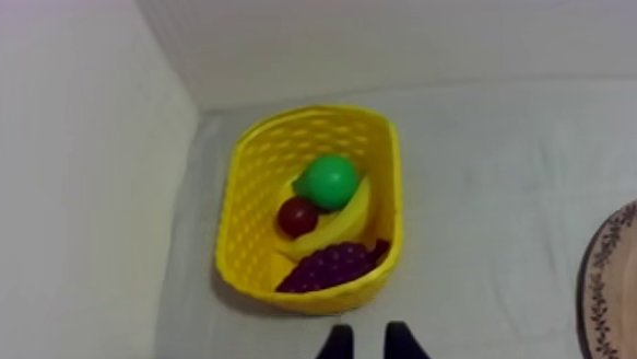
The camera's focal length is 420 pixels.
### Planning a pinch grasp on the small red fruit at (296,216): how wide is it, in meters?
Around 0.05 meters across.

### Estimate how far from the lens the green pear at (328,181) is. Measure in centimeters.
I'd estimate 50 centimeters.

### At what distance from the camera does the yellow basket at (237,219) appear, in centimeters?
Roughly 47 centimeters.

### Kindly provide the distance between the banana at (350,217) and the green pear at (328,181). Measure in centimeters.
Estimated: 5 centimeters.

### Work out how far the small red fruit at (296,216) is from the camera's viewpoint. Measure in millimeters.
It's 504 millimeters away.

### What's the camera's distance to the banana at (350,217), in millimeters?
Close to 495 millimeters.

